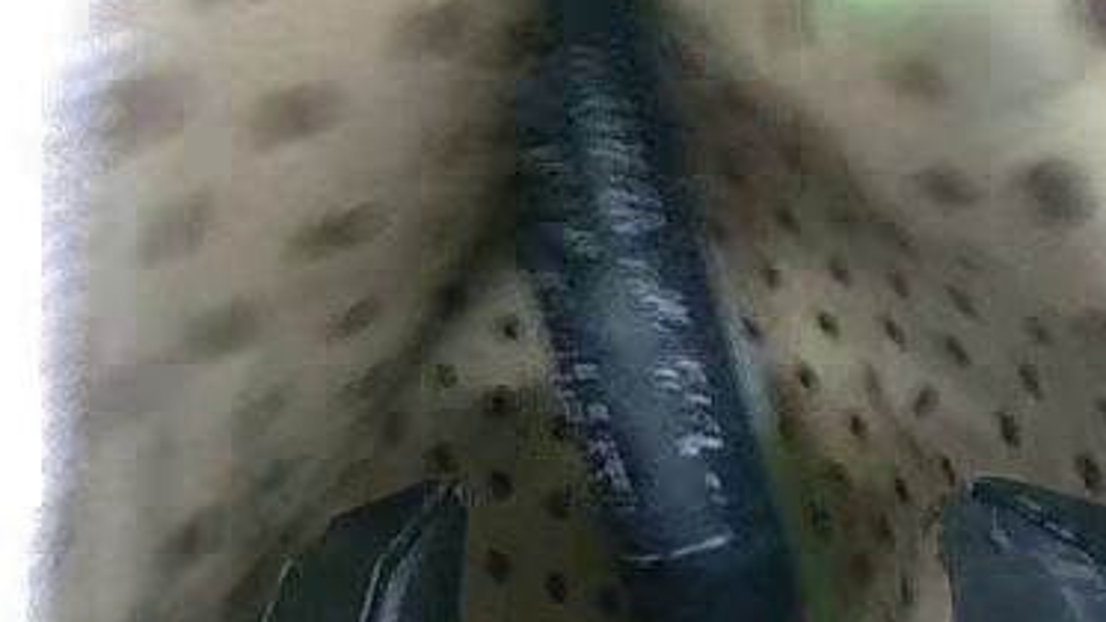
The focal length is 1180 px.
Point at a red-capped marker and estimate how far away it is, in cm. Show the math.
Pixel: (656, 457)
Opposite edges: (584, 435), (742, 394)
Apparent span = √((742 - 584)² + (435 - 394)²) = 163 px
Actual span ≈ 1.4 cm
Distance = focal length × actual span / apparent span = 1180 × 1.4 / 163 = 10.1 cm
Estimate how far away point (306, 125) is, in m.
0.069
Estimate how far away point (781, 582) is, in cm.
10.5
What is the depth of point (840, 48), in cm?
6.8
